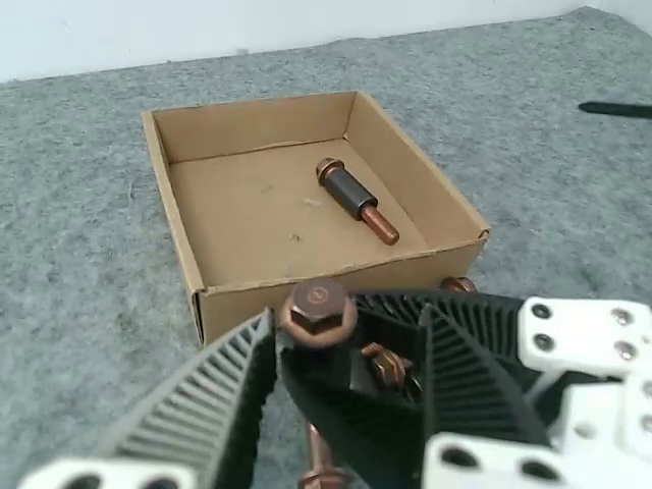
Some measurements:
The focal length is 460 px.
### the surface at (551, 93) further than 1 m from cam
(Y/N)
N

